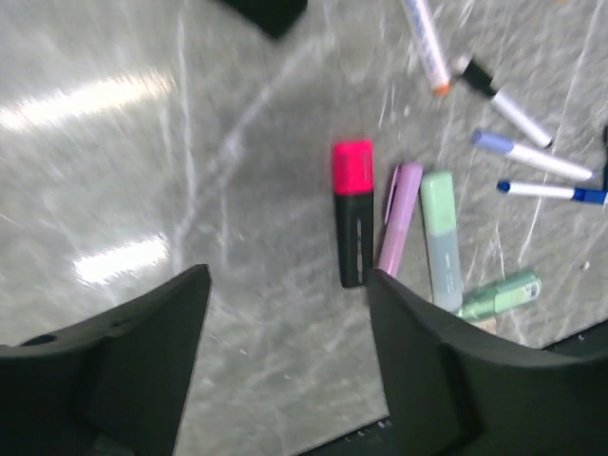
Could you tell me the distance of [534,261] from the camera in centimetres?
33.0

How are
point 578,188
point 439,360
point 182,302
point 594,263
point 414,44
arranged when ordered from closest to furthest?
1. point 439,360
2. point 182,302
3. point 414,44
4. point 578,188
5. point 594,263

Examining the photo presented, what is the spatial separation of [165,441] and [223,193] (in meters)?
0.160

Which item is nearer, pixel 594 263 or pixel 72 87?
pixel 72 87

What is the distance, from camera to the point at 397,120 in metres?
0.257

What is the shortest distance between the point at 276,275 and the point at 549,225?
0.800 feet

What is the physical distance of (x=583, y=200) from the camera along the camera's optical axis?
0.309 m

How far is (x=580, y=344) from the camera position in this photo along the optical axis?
0.377m

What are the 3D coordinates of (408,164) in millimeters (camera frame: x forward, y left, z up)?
(253, -72, 45)

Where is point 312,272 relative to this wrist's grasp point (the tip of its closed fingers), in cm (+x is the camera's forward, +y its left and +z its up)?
(12.4, -1.3, -1.3)

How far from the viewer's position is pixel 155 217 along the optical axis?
23.2cm

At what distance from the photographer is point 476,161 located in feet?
0.931

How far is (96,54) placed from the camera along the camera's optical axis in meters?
0.200

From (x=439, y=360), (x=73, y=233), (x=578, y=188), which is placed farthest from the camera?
(x=578, y=188)

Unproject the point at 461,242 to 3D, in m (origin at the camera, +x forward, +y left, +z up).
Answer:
(0.302, -0.129, -0.010)

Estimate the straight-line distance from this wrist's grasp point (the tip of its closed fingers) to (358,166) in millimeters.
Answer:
117

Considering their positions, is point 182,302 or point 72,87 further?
point 72,87

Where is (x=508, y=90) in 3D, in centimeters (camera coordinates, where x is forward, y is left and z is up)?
(27.4, -15.3, 10.4)

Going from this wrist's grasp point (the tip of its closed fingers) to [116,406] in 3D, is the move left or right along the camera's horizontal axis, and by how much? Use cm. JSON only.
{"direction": "left", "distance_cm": 3.3}

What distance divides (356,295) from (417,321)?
202 millimetres

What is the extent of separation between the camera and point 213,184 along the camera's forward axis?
23.6 centimetres

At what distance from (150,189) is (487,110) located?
0.244 metres

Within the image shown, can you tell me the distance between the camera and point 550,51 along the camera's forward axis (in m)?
0.274

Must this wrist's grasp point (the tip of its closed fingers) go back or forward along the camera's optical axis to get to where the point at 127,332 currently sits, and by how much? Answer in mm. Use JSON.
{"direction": "back", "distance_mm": 68}

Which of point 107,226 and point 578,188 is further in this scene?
point 578,188

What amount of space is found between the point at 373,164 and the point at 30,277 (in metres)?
0.231

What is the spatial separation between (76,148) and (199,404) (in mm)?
198
